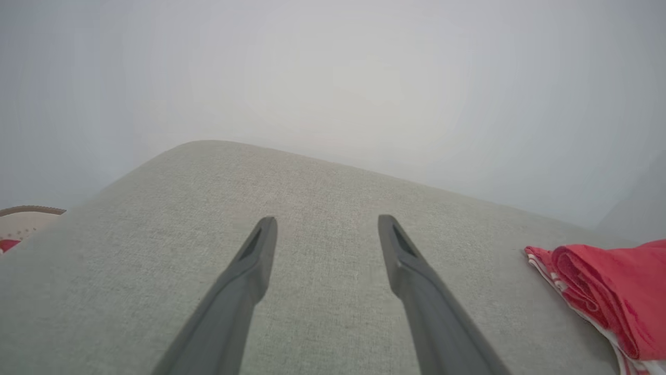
Less than 10 in between the lens and the spot at pixel (x=528, y=202)? True or false?

false

Which object, the spot at pixel (x=305, y=263) or the spot at pixel (x=590, y=217), has more distance to the camera? Tell me briefly.

the spot at pixel (x=590, y=217)

Estimate the distance between the camera and the spot at pixel (x=137, y=209). Answer in a sentence.

That's 10.7 in.

Find the distance between the spot at pixel (x=510, y=16) and the camera. Tell me briefly.

Roughly 17.6 in from the viewpoint.

Is the spot at pixel (x=235, y=238) or is the spot at pixel (x=576, y=47) the farther one from the camera? Answer in a sentence.

The spot at pixel (x=576, y=47) is more distant.

Estimate the distance that separates the spot at pixel (x=590, y=217) and the spot at pixel (x=137, y=209). Tell me briefly.

Around 38.6 in.

Give an estimate of the distance between the spot at pixel (x=576, y=47) and the spot at pixel (x=305, y=263). Tell me briefly.

25.0 in

